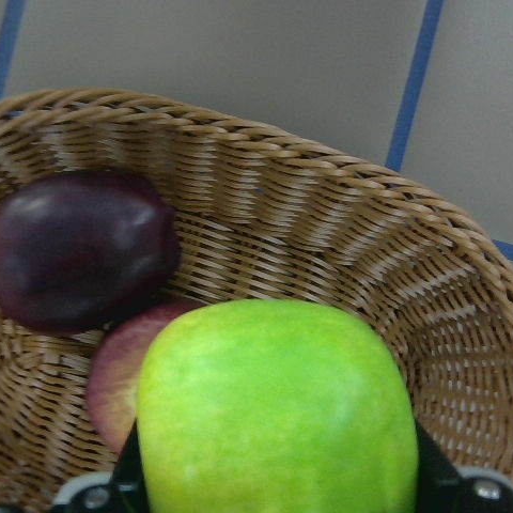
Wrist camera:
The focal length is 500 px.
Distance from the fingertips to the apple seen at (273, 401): 49 mm.
